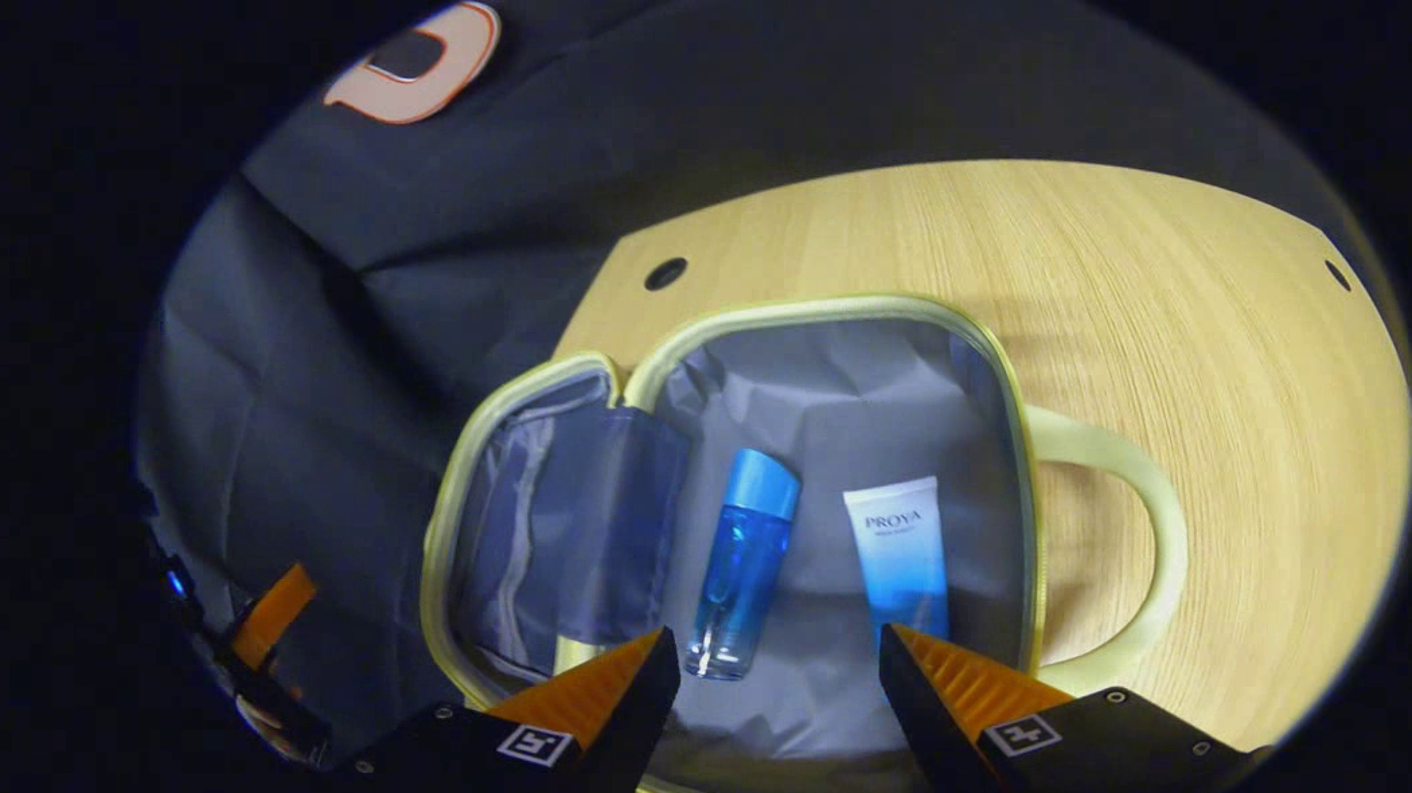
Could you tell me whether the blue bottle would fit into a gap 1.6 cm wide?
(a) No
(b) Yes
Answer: (a)
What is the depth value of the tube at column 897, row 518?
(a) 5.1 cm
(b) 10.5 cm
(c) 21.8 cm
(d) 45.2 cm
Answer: (c)
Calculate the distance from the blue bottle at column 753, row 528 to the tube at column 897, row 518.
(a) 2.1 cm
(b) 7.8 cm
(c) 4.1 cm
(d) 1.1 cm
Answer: (b)
